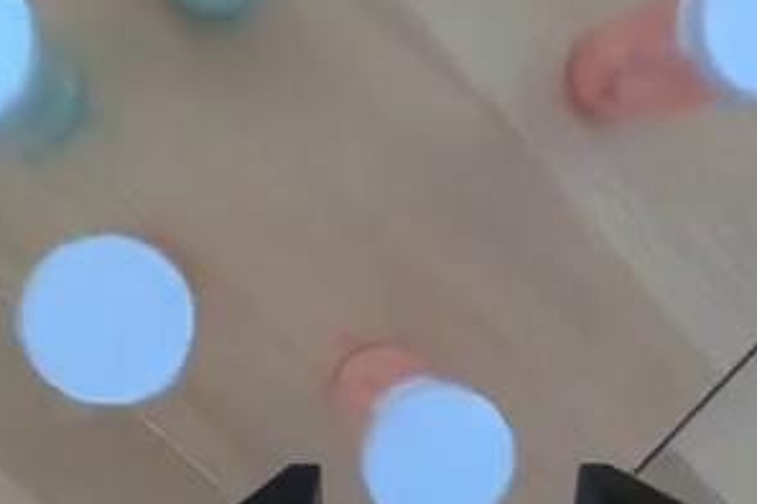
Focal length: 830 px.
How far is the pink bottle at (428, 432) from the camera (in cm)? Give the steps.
True size ≈ 2.5 cm
Endpoints: (359, 467), (489, 402)
Size in the image = sqrt((489 - 359)^2 + (467 - 402)^2) = 145 px
Distance = focal length * true size / size in the image = 830 * 2.5 / 145 = 14.3 cm
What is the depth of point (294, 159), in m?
0.189
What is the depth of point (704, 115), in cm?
20.5
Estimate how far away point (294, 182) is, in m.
0.189
